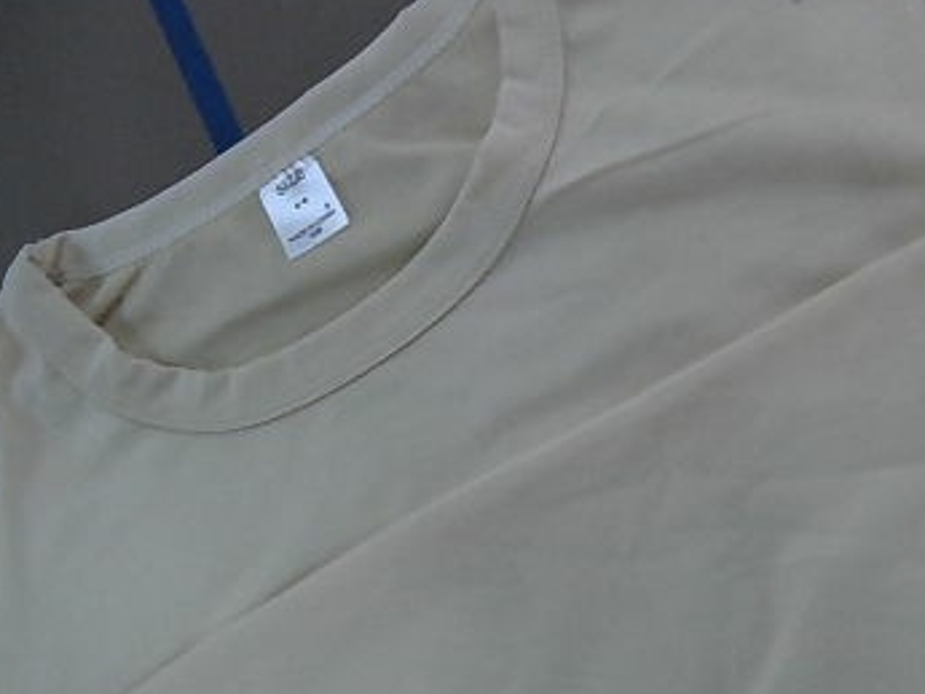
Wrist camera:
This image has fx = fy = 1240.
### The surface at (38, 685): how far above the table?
0.0 cm

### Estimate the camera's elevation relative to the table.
31.3 cm

